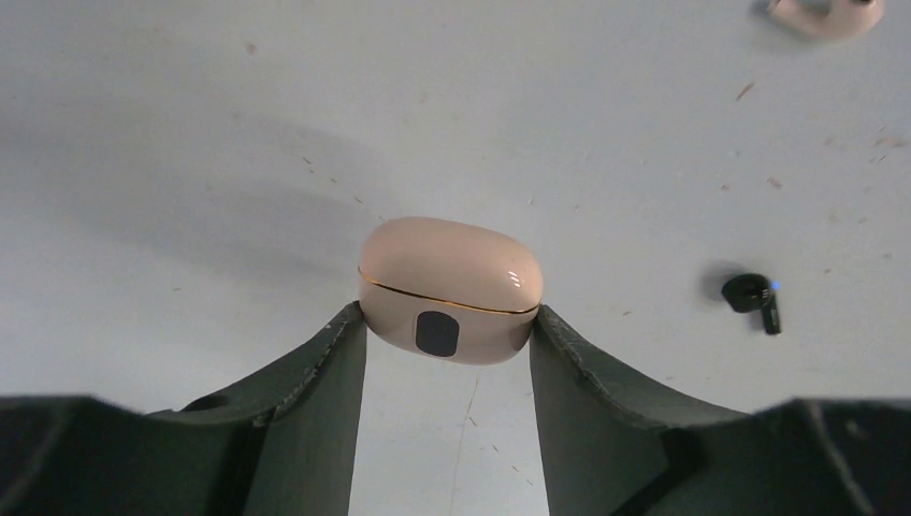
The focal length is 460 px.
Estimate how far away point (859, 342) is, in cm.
18.7
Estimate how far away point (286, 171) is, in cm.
22.8
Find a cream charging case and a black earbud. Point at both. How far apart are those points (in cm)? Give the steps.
Cream charging case: at (450, 274), depth ≈ 12.3 cm
Black earbud: at (748, 292), depth ≈ 18.5 cm
Offset in the image plane ≈ 11.9 cm
Depth offset = 18.5 - 12.3 = 6.2 cm
Total distance = sqrt(offset in the image plane^2 + depth offset^2) = sqrt(11.9^2 + 6.2^2) = 13.4 cm
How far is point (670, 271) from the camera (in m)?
0.197
